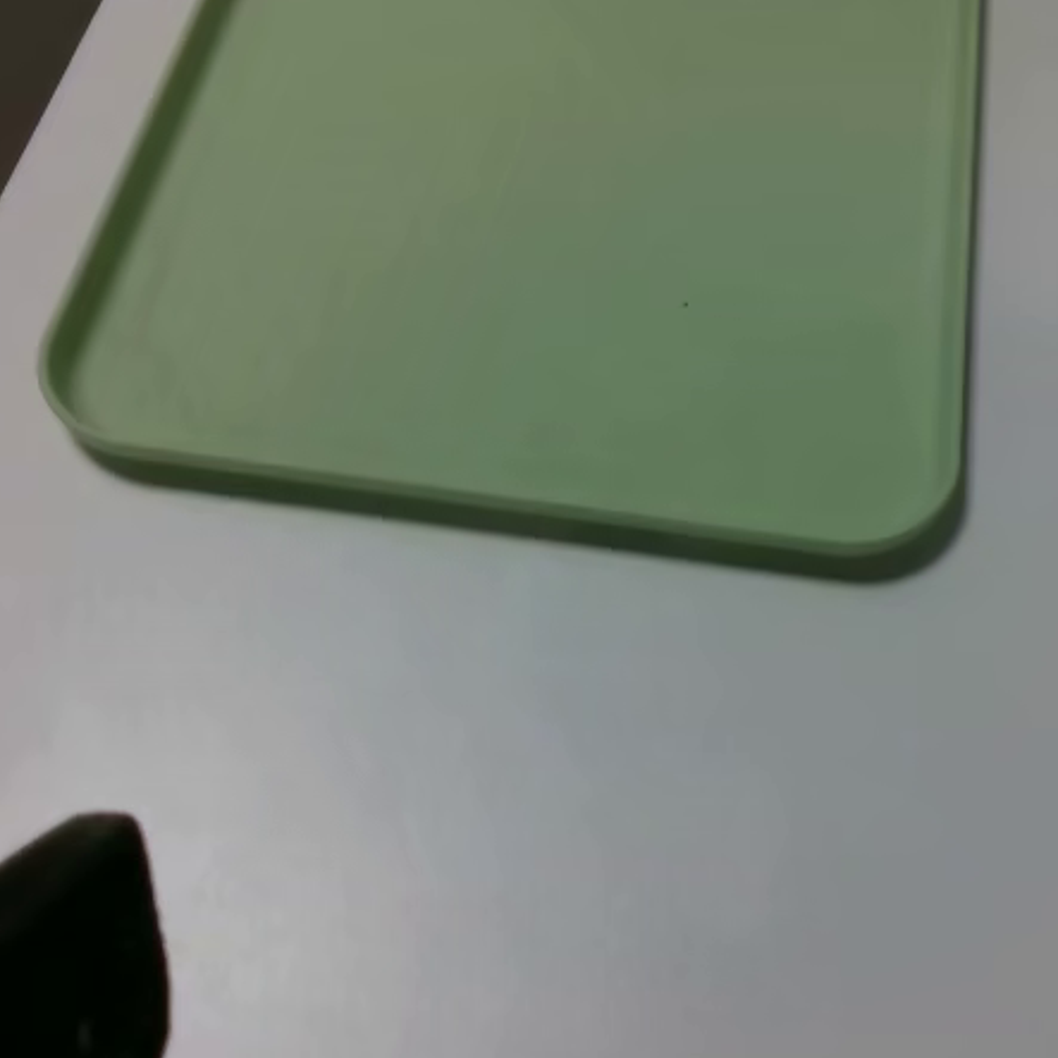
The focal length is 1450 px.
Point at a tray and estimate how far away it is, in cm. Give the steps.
Position in the image: (545, 230)
Edges: (98, 232), (971, 274)
Apparent size = sqrt((971 - 98)^2 + (274 - 232)^2) = 874 px
Physical size: about 27.0 cm
Distance from the camera = focal length * physical size / apparent size = 1450 * 27.0 / 874 = 44.8 cm
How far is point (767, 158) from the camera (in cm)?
48.7
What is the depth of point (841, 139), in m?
0.494
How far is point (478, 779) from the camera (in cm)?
36.6
